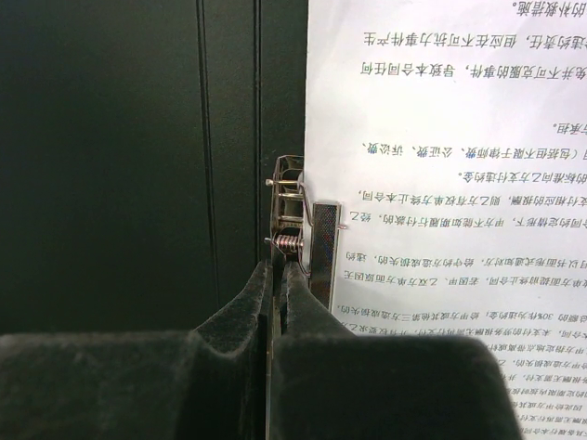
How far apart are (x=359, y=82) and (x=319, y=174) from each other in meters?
0.036

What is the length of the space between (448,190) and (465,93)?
0.037 metres

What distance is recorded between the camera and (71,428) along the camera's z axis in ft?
0.093

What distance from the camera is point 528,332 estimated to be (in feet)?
0.524

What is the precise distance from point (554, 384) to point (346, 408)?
0.190 meters

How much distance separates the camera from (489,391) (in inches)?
1.16

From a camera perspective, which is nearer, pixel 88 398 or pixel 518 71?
pixel 88 398

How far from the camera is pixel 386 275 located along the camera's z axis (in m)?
0.158

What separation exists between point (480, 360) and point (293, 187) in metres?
0.116

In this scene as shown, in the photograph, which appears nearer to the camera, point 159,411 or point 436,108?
point 159,411

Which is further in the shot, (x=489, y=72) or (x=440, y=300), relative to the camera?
(x=440, y=300)

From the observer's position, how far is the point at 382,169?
5.54 inches

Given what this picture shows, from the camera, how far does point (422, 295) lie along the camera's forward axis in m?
0.161

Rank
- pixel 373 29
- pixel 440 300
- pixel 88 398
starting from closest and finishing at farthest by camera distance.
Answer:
pixel 88 398 < pixel 373 29 < pixel 440 300

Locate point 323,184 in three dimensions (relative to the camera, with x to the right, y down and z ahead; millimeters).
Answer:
(12, -14, 140)

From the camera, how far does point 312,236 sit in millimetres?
146

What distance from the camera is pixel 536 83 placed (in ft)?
0.406

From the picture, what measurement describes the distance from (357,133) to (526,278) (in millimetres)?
97

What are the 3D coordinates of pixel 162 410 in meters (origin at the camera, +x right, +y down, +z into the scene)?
(-0.011, 0.016, 0.031)

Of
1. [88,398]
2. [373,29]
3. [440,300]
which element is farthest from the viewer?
[440,300]

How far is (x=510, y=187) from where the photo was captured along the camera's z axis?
142mm

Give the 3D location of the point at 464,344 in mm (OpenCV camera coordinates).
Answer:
(15, 11, 32)
